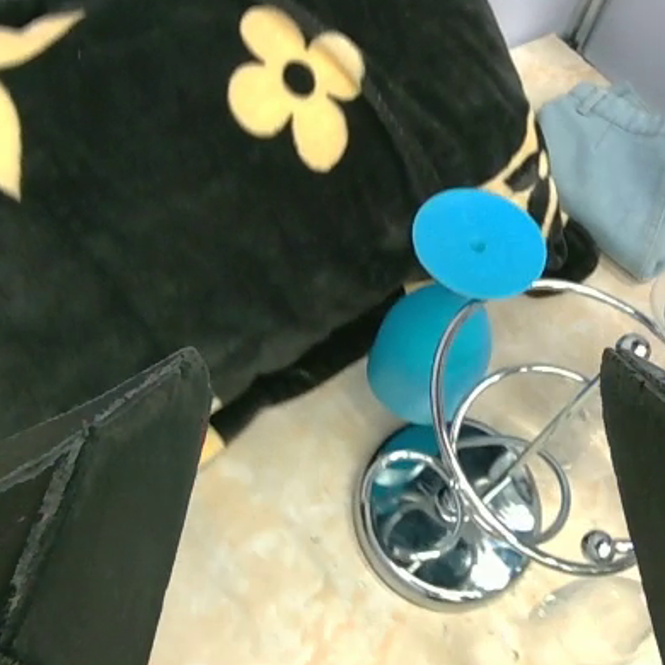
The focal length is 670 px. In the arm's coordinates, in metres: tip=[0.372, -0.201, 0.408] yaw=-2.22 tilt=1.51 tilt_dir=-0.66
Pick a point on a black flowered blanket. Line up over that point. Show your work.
Black flowered blanket: pixel (185, 145)
Where the gripper would land: (316, 636)
Error right in the image ≈ -0.108 m
Error up in the image ≈ 0.224 m
Image right, in the arm's axes = (cos(yaw), sin(yaw)) = (cos(-2.22), sin(-2.22)) = (-0.605, -0.797)
Image up, in the arm's axes = (-sin(yaw), cos(yaw)) = (0.797, -0.605)
Move = error right × image right + error up × image up = -0.108 × (-0.605, -0.797) + 0.224 × (0.797, -0.605) = (0.244, -0.049) m
New position = tip + move = (0.372, -0.201) + (0.244, -0.049) = (0.616, -0.250) m
Length of the move = √(0.244² + (-0.049)²) = 0.249 m
Lined up before the move (within 0.02 m)? 0.249 ≥ 0.02, so no
